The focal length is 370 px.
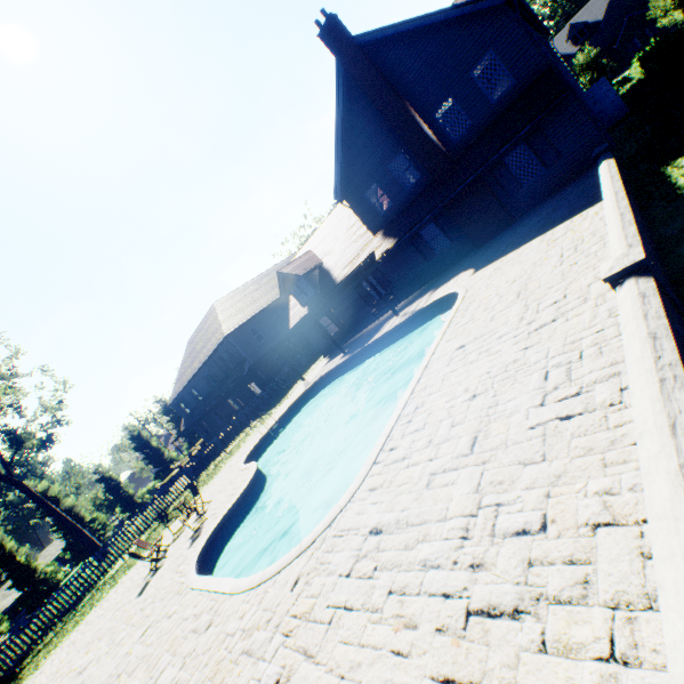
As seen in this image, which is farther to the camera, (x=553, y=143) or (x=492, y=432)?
(x=553, y=143)

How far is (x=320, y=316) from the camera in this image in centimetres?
2628

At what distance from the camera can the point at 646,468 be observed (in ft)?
7.57

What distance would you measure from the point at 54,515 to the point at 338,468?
24.5 m

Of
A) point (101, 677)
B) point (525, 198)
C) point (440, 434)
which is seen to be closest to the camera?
point (440, 434)

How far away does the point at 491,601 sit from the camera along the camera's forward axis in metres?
3.20

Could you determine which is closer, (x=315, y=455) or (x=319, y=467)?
(x=319, y=467)

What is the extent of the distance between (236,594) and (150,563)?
33.3ft

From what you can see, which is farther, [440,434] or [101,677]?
[101,677]

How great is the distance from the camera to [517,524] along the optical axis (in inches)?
144

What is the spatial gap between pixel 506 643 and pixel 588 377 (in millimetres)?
3218

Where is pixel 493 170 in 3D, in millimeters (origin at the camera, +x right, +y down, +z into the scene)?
(6793, -7675, 16559)

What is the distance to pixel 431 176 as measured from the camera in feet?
57.0

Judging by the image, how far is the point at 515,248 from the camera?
12.8 metres

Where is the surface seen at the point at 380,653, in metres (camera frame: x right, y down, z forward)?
(0.38, 3.06, 3.57)

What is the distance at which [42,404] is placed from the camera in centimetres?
3144

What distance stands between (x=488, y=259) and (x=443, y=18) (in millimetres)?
9504

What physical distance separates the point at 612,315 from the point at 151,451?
181ft

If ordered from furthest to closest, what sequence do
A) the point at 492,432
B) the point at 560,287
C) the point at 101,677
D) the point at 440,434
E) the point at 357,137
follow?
the point at 357,137 → the point at 101,677 → the point at 560,287 → the point at 440,434 → the point at 492,432

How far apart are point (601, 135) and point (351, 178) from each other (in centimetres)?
1105

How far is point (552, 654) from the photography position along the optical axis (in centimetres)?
258

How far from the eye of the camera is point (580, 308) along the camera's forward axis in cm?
622

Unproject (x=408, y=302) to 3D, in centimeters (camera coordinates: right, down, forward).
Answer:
(372, -225, 2070)
